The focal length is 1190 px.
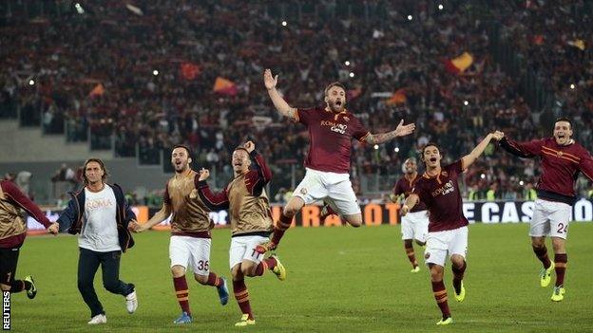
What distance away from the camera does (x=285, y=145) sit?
4838 centimetres

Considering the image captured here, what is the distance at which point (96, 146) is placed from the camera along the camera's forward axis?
161 feet

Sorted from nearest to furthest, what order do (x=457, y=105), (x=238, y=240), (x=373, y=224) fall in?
1. (x=238, y=240)
2. (x=373, y=224)
3. (x=457, y=105)

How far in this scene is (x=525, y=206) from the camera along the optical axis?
43.8 metres

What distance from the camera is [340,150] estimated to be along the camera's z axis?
1647 cm

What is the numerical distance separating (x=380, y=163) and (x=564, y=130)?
2911 cm

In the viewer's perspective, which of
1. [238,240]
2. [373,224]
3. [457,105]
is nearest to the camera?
[238,240]

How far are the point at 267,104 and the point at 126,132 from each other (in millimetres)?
6806

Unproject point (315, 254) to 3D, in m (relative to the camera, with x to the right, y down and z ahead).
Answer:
(0.48, 2.30, 30.92)

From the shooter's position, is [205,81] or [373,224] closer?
[373,224]

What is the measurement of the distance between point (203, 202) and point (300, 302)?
381 centimetres

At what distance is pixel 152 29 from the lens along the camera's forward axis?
57.5m

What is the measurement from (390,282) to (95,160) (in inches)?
320

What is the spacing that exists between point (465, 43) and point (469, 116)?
7.88 m

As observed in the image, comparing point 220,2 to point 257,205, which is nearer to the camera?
point 257,205

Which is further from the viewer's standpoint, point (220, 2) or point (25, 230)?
point (220, 2)

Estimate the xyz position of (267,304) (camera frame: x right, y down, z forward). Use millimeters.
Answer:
(-470, 2233, 19297)

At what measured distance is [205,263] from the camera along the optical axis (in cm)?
1702

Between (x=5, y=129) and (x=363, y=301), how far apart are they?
107ft

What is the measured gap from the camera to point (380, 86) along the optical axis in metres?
54.5

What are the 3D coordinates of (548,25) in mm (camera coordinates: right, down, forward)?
(12542, -7039, 59188)

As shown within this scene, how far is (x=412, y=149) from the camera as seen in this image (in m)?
48.2

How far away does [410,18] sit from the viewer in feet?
198
